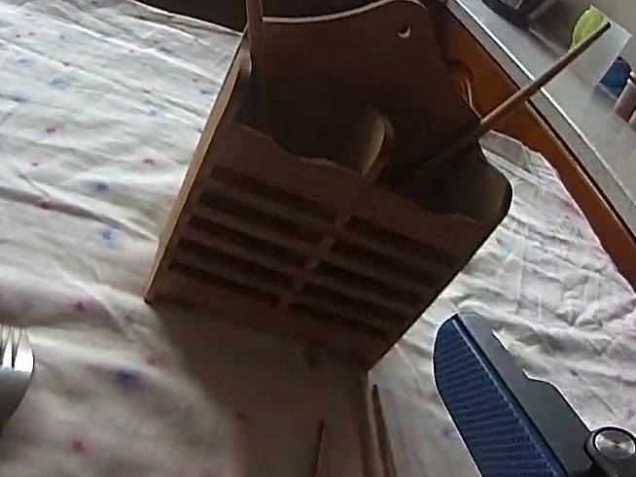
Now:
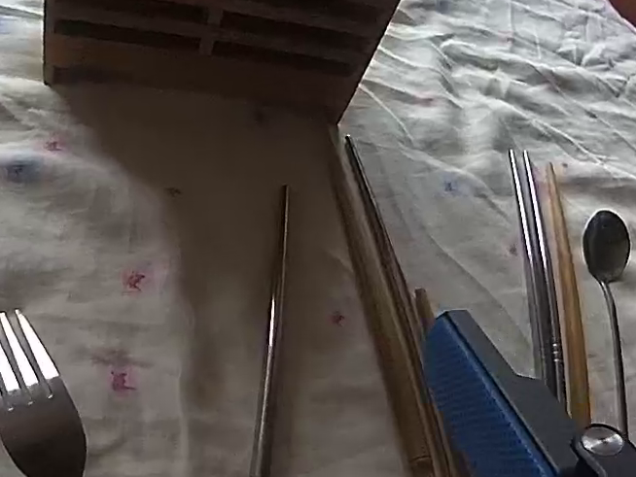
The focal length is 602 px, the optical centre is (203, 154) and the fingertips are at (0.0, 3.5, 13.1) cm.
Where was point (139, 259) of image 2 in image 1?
[213, 467]
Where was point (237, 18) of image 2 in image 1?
[314, 288]
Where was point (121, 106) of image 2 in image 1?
[205, 334]
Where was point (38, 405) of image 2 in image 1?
out of view
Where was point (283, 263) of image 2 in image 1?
out of view
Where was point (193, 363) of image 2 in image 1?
out of view
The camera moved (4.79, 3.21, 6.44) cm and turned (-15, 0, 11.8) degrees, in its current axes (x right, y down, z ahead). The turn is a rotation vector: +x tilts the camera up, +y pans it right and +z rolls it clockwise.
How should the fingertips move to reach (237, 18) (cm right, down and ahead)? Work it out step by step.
In image 1: (314, 288)
Lens distortion: too large to triangulate
Depth by eye ≈ 24.0 cm
Right of the camera = (x - centre x) × depth / focal length = (237 - 203) × 24.0 / 602 = 1.4 cm
Down from the camera = (y - centre y) × depth / focal length = (18 - 154) × 24.0 / 602 = -5.4 cm
From the fingertips = (right, down, depth) - fingertips = (1.4, -5.4, 24.0) - (0.0, 3.5, 13.1) = (1.4, -8.9, 10.9) cm
Is that point where the fingertips would close? no
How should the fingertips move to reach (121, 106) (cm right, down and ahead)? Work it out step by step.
In image 1: (205, 334)
Lens distortion: small
Corrected for the turn = (205, 334) rotated by (15, 0, -11.8) degrees = (224, 168)
Disparity in x = 224 - 121 = 103 px
Pixels from centre = 224 - 203 = 21 px
Depth = (focal length × move right - pixels from centre × move ahead) / disparity = (602 × 4.79 - 21 × 6.44) / 103 = (2883.58 - 135.24) / 103 = 2748.34 / 103 = 26.7 cm
Right of the camera = (x - centre x) × depth / focal length = (121 - 203) × 26.7 / 602 = -3.6 cm
Down from the camera = (y - centre y) × depth / focal length = (106 - 154) × 26.7 / 602 = -2.1 cm
From the fingertips = (right, down, depth) - fingertips = (-3.6, -2.1, 26.7) - (0.0, 3.5, 13.1) = (-3.6, -5.6, 13.6) cm
Is that point where the fingertips would close? no
